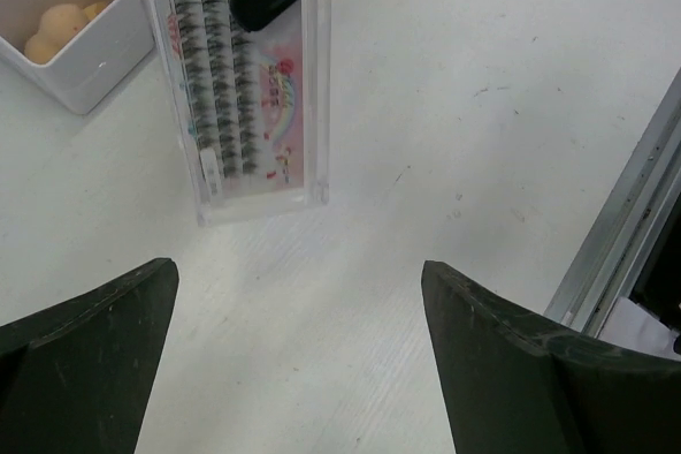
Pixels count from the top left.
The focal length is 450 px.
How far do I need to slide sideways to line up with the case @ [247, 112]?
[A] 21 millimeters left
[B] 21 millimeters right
[A]
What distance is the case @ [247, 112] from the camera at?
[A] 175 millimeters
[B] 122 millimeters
[A]
